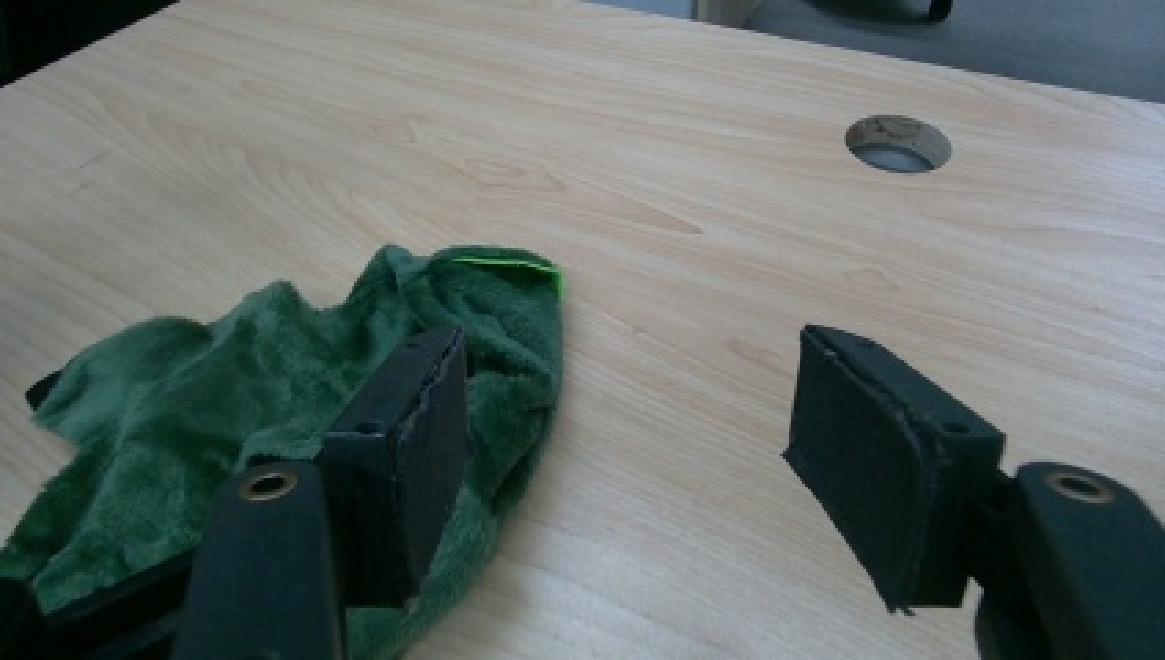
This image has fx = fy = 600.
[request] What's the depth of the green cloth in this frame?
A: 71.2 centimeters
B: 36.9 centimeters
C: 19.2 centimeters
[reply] C: 19.2 centimeters
